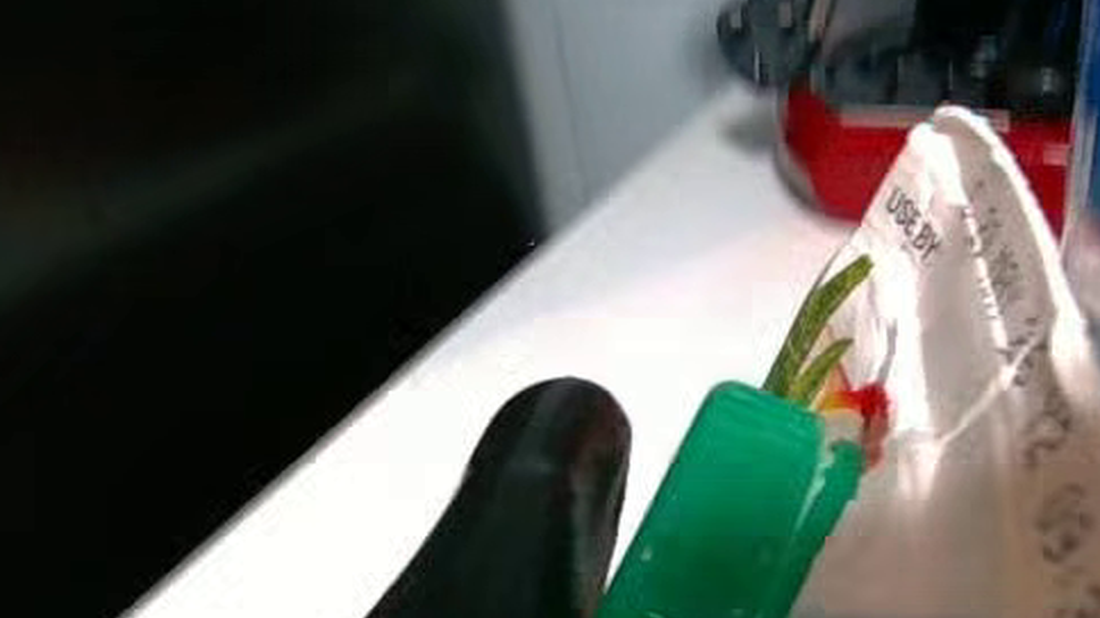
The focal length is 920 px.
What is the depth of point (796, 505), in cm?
8.1
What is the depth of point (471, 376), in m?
0.296
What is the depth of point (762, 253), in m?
0.360
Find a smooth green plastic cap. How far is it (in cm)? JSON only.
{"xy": [712, 573], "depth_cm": 7.8}
